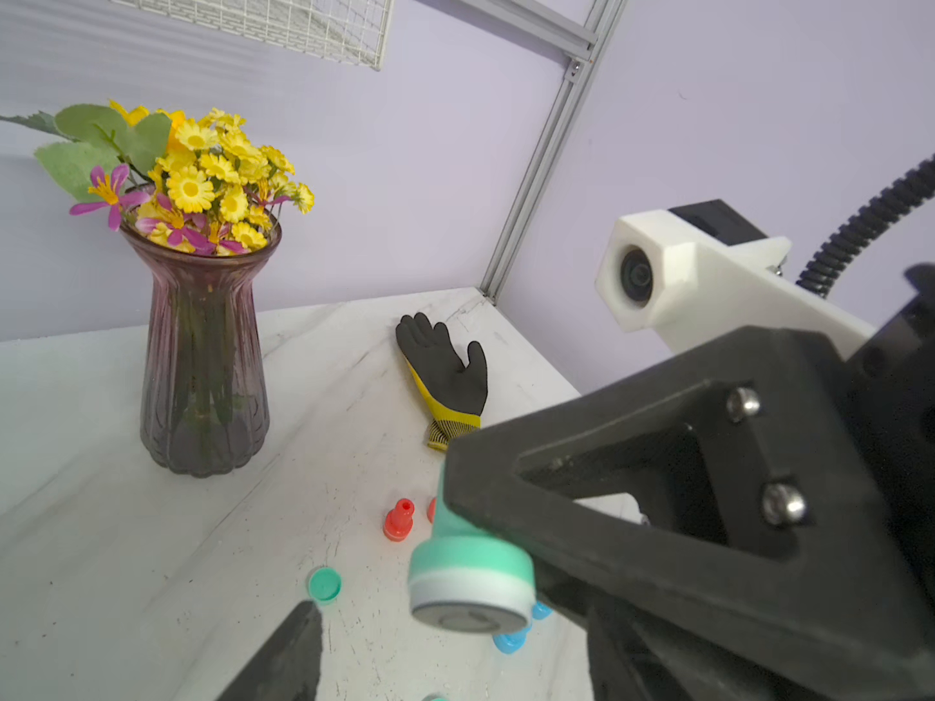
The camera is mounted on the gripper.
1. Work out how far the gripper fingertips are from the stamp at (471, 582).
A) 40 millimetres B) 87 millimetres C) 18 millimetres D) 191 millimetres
C
